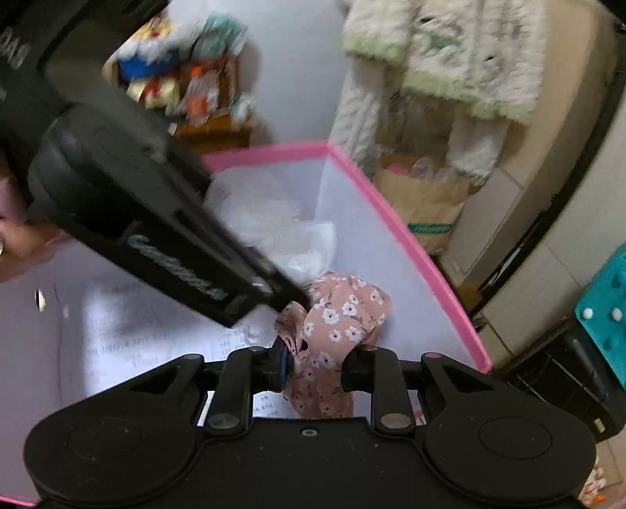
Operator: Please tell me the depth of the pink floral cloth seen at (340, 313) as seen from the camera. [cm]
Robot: 11.1 cm
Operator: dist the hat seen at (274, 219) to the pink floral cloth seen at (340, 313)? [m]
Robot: 0.064 m
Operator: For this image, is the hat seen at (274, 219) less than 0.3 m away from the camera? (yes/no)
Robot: Yes
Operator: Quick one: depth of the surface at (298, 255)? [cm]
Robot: 15.0 cm
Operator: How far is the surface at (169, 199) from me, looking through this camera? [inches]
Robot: 3.1 in
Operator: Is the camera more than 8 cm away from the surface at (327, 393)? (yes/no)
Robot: Yes
